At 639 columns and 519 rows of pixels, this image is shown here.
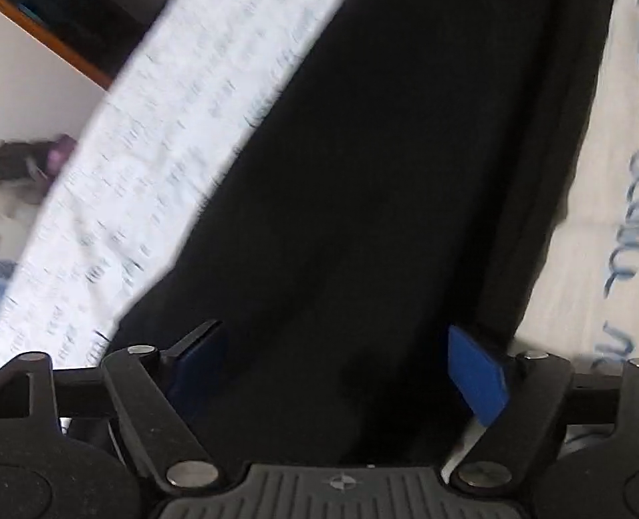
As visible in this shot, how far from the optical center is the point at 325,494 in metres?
0.06

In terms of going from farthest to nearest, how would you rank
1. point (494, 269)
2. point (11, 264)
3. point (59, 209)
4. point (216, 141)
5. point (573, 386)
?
1. point (11, 264)
2. point (59, 209)
3. point (216, 141)
4. point (494, 269)
5. point (573, 386)

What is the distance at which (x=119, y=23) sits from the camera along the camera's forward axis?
337.6 cm

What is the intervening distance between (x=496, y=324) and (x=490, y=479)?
0.08 m

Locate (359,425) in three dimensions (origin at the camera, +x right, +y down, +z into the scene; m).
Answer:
(0.011, 0.049, 0.141)

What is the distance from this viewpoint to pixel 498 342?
5.45 inches

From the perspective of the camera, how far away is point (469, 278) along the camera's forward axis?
15.0 centimetres

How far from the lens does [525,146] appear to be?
157mm

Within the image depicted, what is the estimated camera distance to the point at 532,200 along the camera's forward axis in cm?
15.0

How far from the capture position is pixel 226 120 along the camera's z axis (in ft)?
1.15

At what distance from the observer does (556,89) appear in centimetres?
15.6

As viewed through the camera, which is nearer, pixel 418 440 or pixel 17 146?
pixel 418 440

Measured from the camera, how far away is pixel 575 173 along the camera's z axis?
0.14 m

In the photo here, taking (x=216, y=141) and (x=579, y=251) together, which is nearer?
(x=579, y=251)

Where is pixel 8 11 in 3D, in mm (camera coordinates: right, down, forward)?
(-1607, -1209, 1938)

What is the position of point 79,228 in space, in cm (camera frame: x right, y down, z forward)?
(-26.5, -3.0, 50.5)

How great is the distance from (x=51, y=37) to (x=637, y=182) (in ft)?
8.95

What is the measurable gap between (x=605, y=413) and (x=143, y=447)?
0.09m

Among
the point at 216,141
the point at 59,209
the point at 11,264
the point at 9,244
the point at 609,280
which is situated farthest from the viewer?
the point at 9,244

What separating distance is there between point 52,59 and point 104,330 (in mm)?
2448

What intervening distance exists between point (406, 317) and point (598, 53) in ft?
0.39

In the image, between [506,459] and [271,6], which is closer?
[506,459]

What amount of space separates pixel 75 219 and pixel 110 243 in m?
0.16
